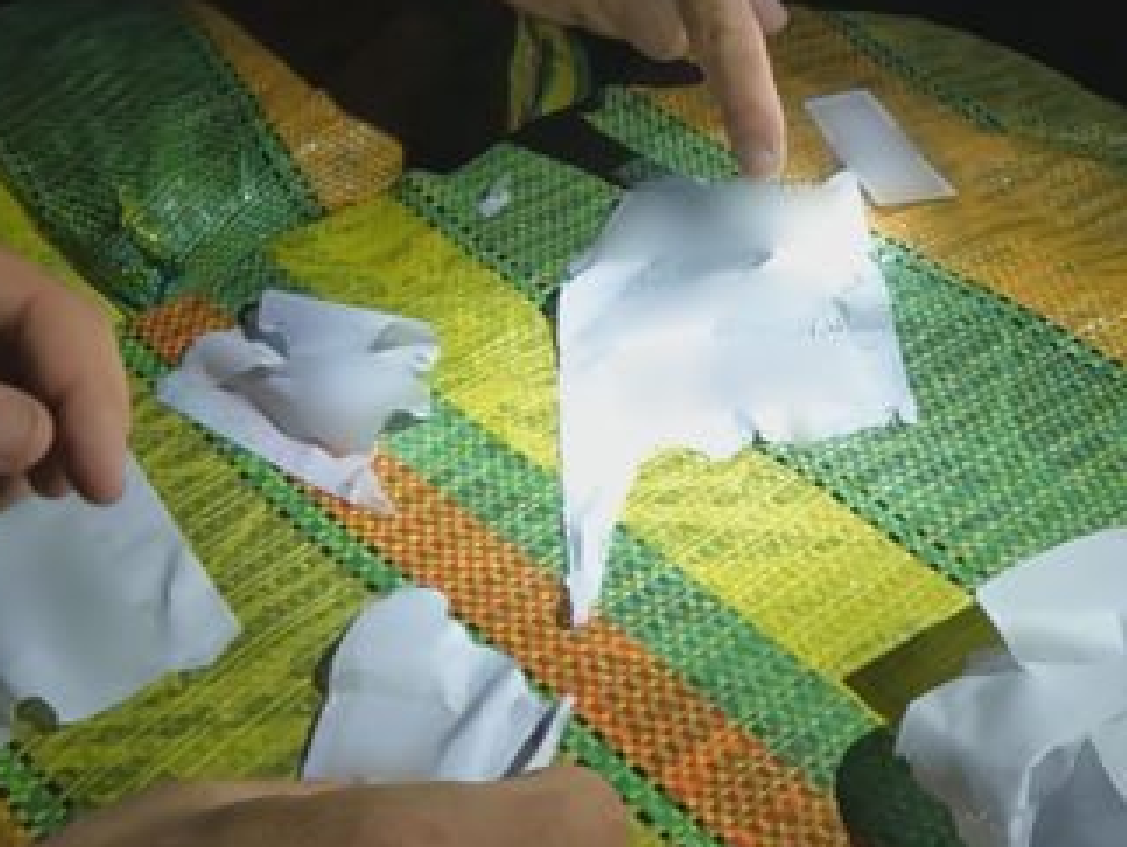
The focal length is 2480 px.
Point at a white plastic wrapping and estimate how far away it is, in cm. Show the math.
Location: (715, 341)
Opposite edges: (565, 467), (862, 218)
Apparent size = sqrt((862 - 565)^2 + (467 - 218)^2) = 388 px
Physical size: about 14.3 cm
Depth = focal length * physical size / apparent size = 2480 * 14.3 / 388 = 91.4 cm
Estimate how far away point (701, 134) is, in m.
1.03
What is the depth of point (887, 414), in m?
0.89
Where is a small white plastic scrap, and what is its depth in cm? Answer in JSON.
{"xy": [12, 628], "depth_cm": 79.1}
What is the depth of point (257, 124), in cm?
102.7
